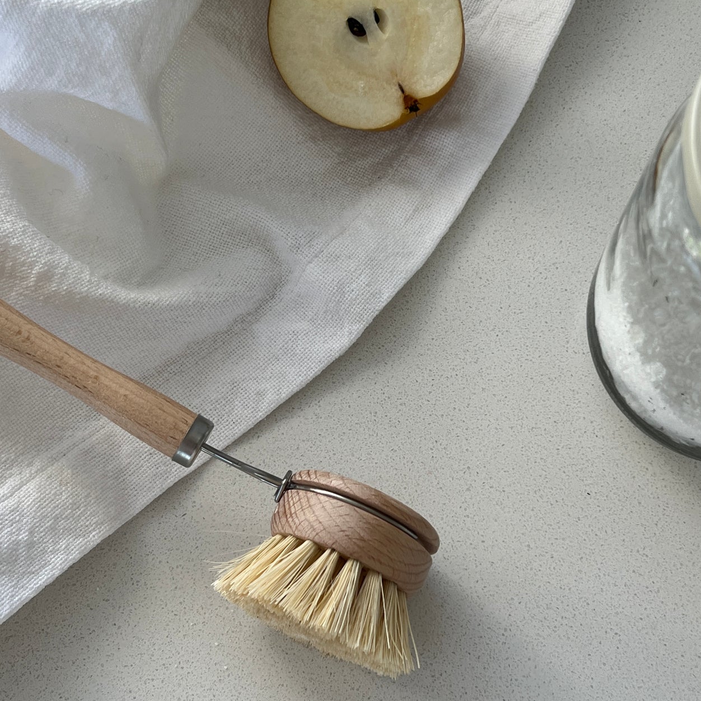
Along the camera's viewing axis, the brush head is 422 mm out.
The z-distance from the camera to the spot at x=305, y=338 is 479 mm.
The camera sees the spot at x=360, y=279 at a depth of 487 mm.
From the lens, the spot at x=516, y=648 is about 449 mm away.
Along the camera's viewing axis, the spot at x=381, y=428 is 473 mm out.
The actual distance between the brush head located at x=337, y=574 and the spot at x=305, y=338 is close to 92 mm.
